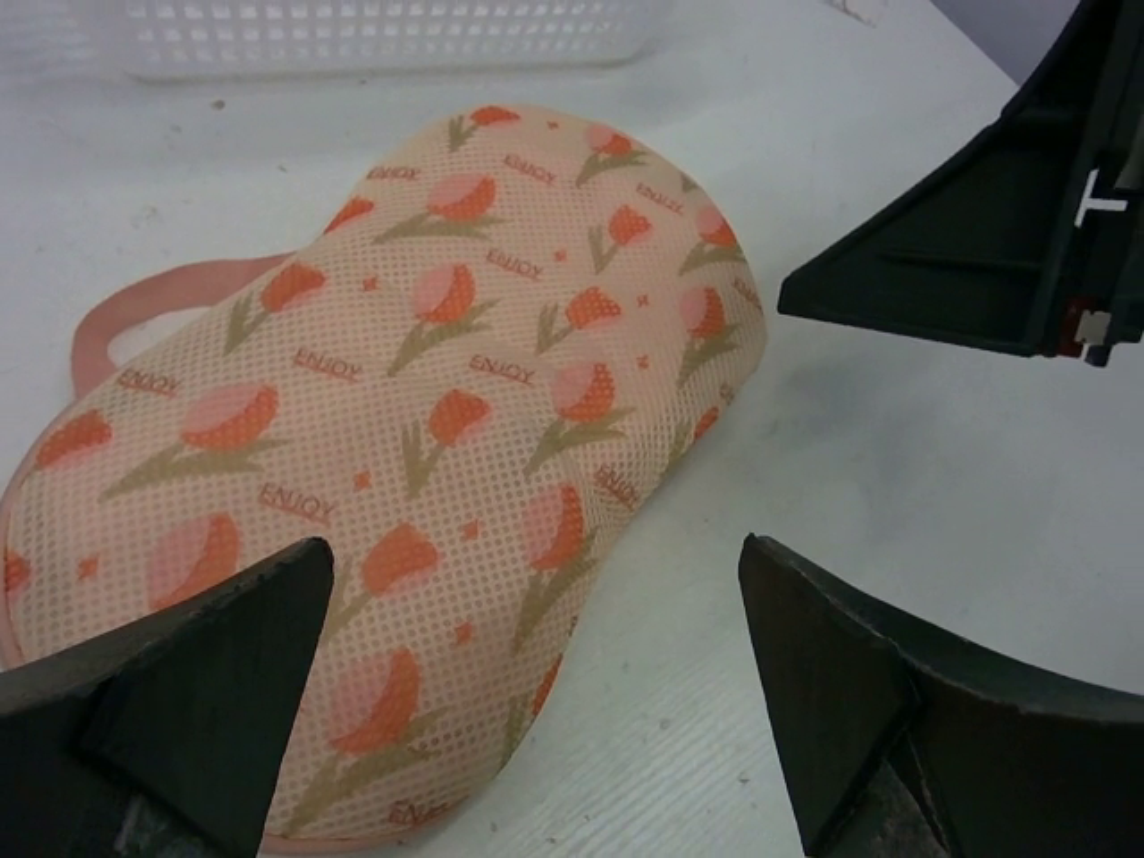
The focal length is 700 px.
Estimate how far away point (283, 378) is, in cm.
22.5
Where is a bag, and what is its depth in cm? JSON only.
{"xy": [454, 392], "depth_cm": 23.4}
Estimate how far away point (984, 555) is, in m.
0.33
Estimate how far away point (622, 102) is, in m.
0.40
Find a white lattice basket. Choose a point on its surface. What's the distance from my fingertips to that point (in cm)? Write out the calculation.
Where the fingertips would meet: pixel (544, 550), depth ≈ 14.8 cm
White lattice basket: pixel (161, 40), depth ≈ 29.3 cm
Forward = object depth - fingertip depth = 29.3 - 14.8 = 14.5 cm
Right of the fingertips ≈ -17.1 cm
Down from the fingertips ≈ -19.2 cm
Straight-line distance = sqrt(forward^2 + right^2 + down^2) = sqrt(14.5^2 + (-17.1)^2 + (-19.2)^2) = 29.5 cm
